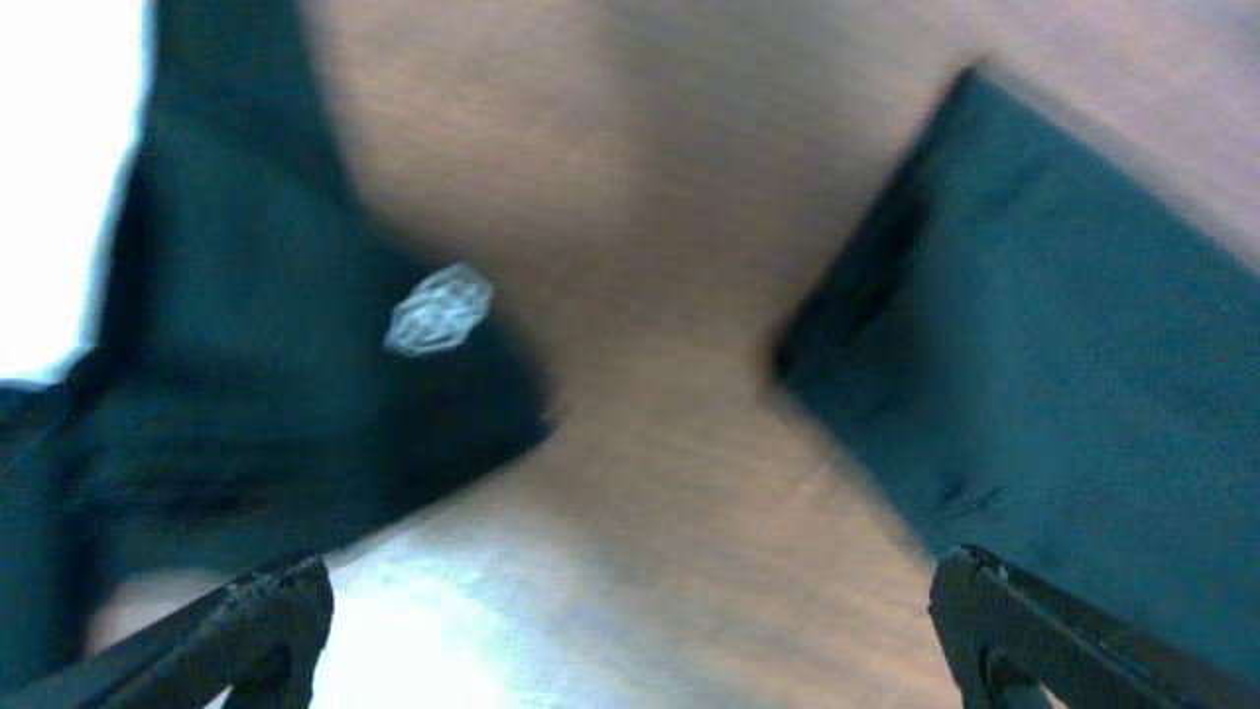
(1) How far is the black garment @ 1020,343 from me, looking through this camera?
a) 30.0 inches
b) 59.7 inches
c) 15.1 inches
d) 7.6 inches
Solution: d
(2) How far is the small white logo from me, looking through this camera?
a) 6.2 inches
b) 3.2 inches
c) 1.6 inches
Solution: a
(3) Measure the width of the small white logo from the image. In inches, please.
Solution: 0.7 inches.
